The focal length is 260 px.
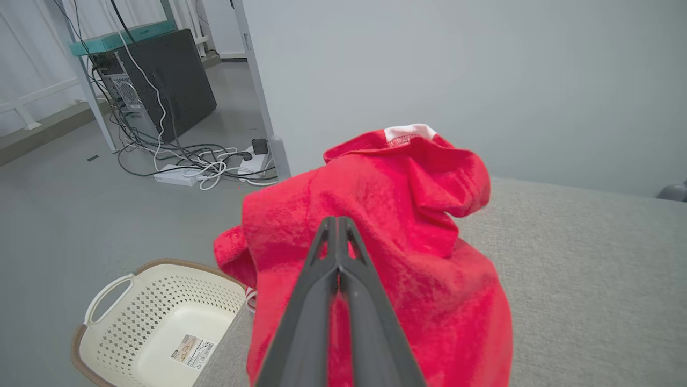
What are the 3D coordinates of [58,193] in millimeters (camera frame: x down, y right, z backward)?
(-55, -1283, -1122)

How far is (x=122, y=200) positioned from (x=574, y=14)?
1.46 metres

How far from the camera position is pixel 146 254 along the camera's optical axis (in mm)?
813

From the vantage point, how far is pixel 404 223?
16.6cm

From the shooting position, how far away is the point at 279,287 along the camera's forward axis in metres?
0.14

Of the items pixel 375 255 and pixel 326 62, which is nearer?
pixel 375 255

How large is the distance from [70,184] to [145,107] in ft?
1.63

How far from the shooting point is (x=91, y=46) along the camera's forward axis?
3.323ft

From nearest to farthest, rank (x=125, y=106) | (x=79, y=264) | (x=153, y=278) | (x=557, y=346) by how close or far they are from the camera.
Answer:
(x=557, y=346), (x=153, y=278), (x=79, y=264), (x=125, y=106)

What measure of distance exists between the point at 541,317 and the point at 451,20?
514mm

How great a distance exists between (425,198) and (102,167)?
1670 mm

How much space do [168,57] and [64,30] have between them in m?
0.42

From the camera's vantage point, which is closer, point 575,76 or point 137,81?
point 575,76

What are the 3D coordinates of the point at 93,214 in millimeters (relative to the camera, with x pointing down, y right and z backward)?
(36, -972, -988)

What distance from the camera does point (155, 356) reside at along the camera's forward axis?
0.56 meters

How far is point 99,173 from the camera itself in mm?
1224

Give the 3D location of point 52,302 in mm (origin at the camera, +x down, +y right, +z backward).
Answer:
(275, -820, -695)

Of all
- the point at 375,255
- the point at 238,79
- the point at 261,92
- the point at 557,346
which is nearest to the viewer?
the point at 375,255

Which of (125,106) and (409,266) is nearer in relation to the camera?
(409,266)

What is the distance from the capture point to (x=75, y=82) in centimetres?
189.4

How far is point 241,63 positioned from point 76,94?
149.4 centimetres

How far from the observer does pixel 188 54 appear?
57.85 inches

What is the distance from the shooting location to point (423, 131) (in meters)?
0.19
